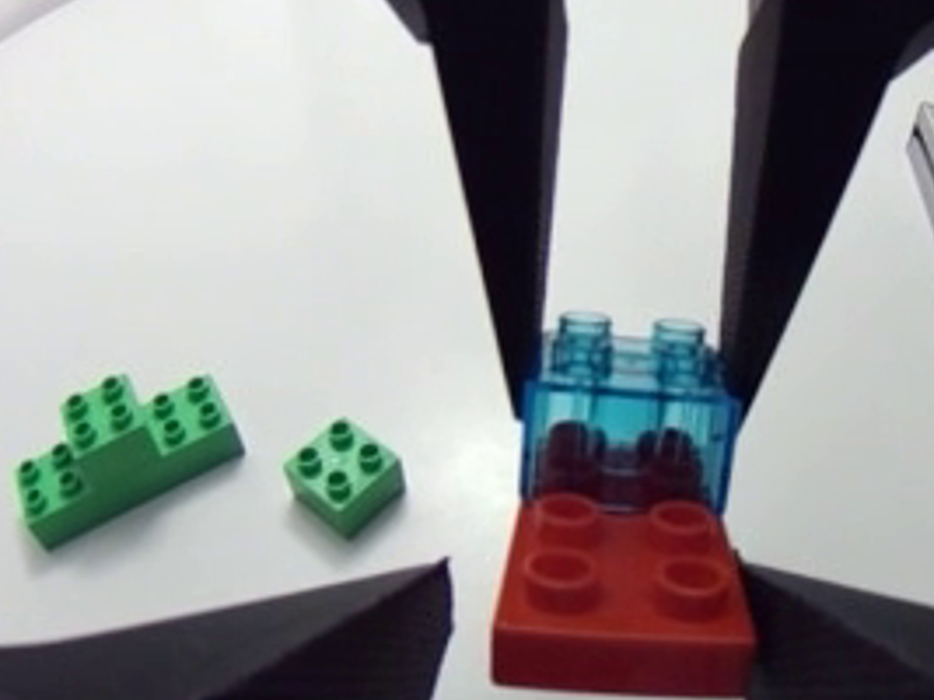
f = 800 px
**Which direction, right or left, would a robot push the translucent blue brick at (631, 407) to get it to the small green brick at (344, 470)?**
left

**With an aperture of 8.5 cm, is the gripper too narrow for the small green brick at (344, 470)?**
no

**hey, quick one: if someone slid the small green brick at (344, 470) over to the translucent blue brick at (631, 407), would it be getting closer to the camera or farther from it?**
closer

